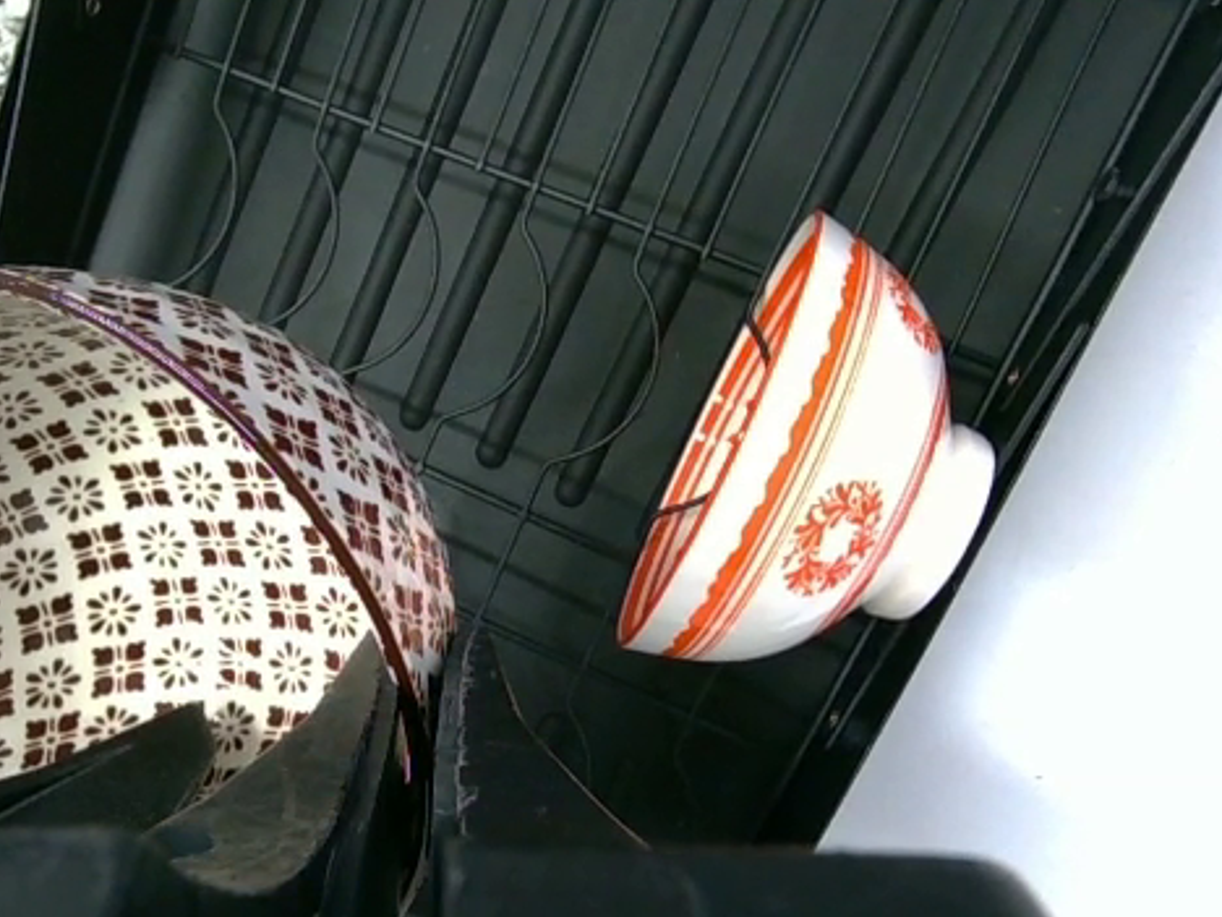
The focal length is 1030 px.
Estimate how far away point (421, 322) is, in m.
0.346
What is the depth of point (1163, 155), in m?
0.217
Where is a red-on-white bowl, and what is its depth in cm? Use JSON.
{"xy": [823, 497], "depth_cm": 20.4}
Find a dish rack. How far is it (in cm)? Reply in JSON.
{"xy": [500, 147], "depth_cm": 32.9}
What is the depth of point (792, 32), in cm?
29.9
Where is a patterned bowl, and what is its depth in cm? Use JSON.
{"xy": [69, 505], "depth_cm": 18.2}
